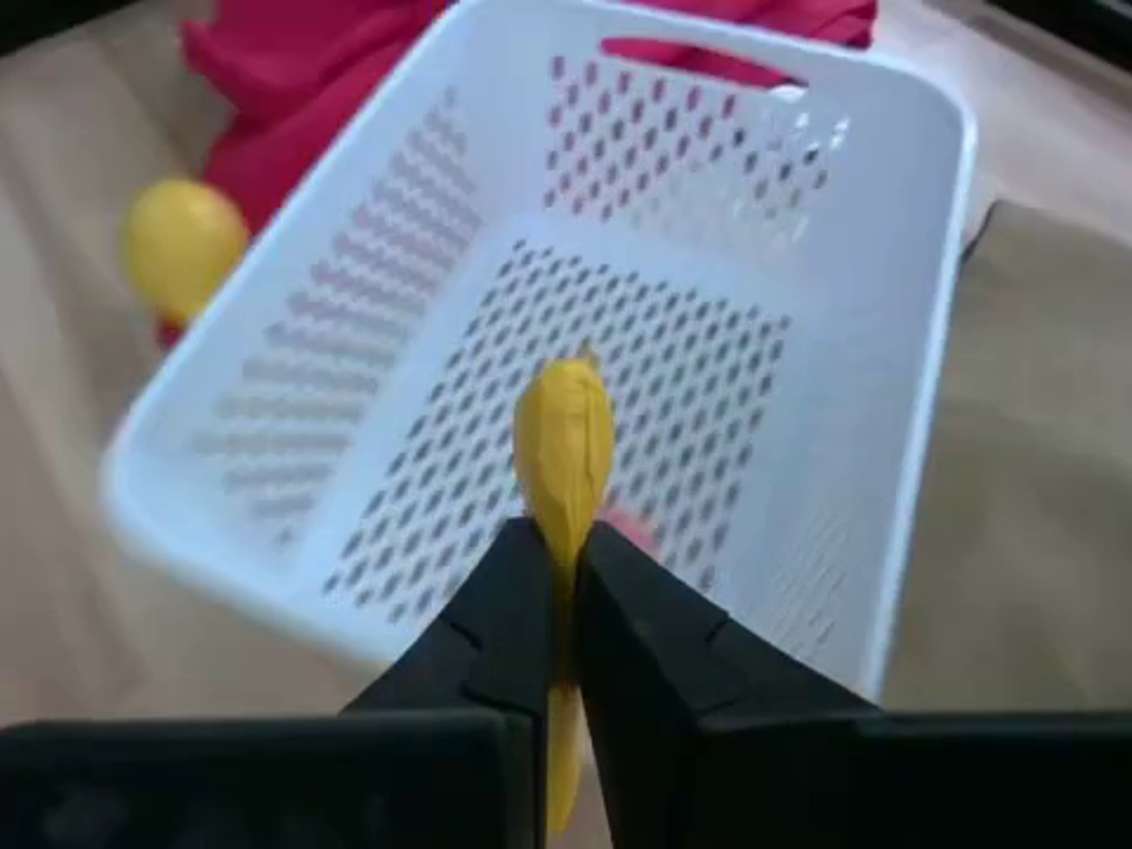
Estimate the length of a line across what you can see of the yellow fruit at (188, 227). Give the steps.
Actual size ≈ 4.3 cm
Edges: (140, 293), (216, 191)
Size in pixels = sqrt((216 - 140)^2 + (293 - 191)^2) = 127 px
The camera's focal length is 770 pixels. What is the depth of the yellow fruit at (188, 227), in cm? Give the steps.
Depth = focal length * actual size / size in pixels = 770 * 4.3 / 127 = 26.1 cm
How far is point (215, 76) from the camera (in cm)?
29.7
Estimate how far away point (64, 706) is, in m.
0.21
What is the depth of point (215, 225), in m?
0.26
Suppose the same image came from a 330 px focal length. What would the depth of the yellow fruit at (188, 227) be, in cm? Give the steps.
Depth = focal length * actual size / size in pixels = 330 * 4.3 / 127 = 11.2 cm
